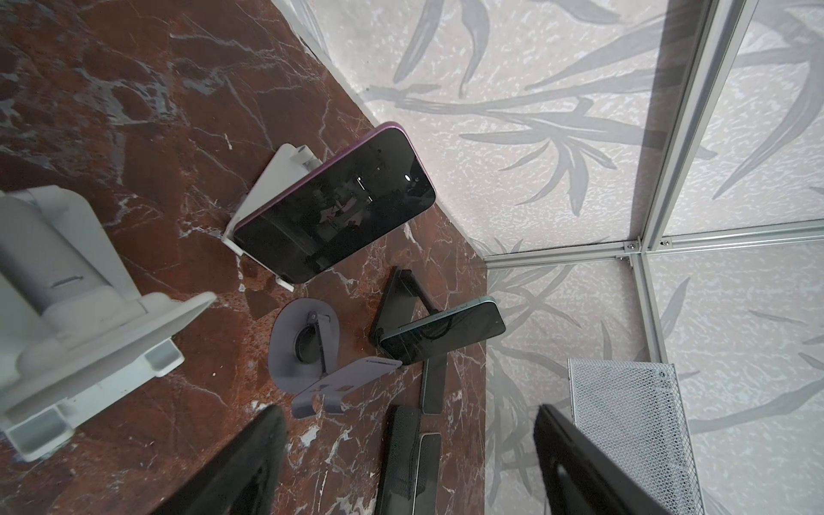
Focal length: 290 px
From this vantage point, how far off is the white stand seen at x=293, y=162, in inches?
10.9 inches
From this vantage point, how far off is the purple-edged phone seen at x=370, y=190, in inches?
8.2 inches
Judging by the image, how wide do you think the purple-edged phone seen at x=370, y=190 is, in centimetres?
7.0 centimetres
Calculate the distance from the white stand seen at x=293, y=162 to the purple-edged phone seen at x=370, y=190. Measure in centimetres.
11.6 centimetres
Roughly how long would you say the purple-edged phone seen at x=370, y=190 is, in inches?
5.7 inches
